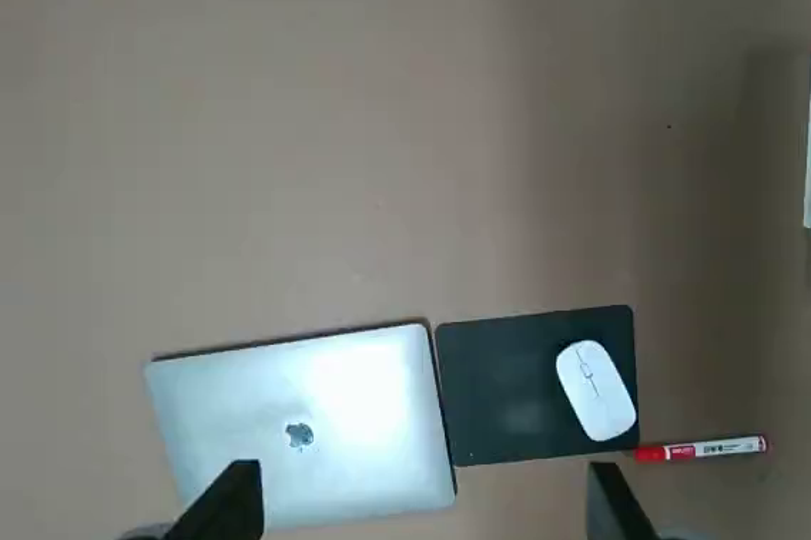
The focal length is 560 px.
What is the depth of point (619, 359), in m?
0.582
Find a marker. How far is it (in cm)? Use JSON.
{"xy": [746, 445], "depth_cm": 59.4}
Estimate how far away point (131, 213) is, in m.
0.562
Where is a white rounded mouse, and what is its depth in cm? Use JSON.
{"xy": [587, 374], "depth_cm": 56.6}
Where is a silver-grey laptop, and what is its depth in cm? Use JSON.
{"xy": [337, 413], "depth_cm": 58.9}
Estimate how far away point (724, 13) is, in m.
0.525
